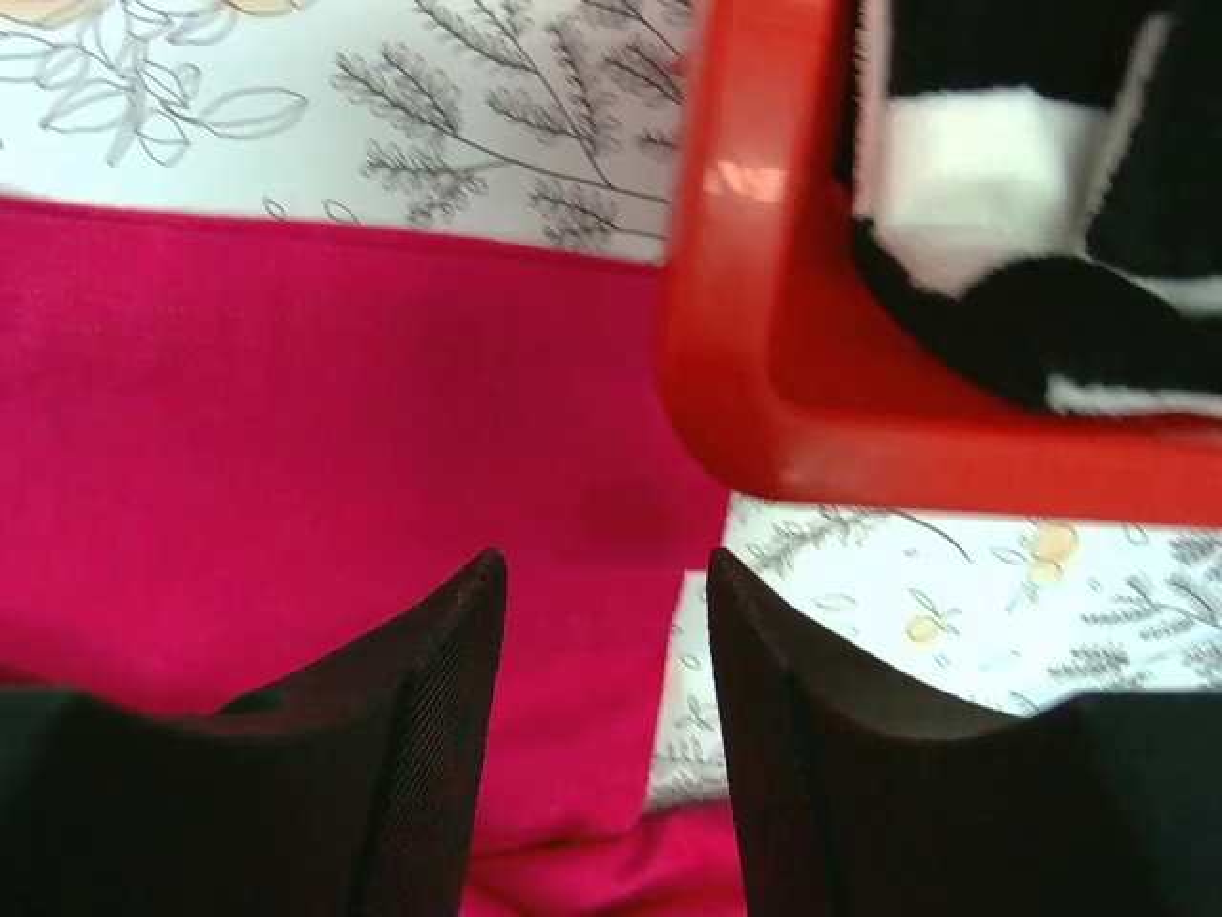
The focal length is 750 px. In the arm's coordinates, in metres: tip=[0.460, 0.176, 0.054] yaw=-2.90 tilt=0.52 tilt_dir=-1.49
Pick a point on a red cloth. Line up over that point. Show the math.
Red cloth: pixel (270, 425)
Where the gripper would land: (592, 494)
Error right in the image ≈ -0.074 m
Error up in the image ≈ 0.019 m
Image right, in the arm's axes = (cos(yaw), sin(yaw)) = (cos(-2.90), sin(-2.90)) = (-0.971, -0.239)
Image up, in the arm's axes = (-sin(yaw), cos(yaw)) = (0.239, -0.971)
Move = error right × image right + error up × image up = -0.074 × (-0.971, -0.239) + 0.019 × (0.239, -0.971) = (0.076, -0.001) m
Goal = tip + move = (0.460, 0.176) + (0.076, -0.001) = (0.536, 0.175) m
Length of the move = √(0.076² + (-0.001)²) = 0.076 m
Already lined up (within 0.02 m)? 0.076 ≥ 0.02, so no
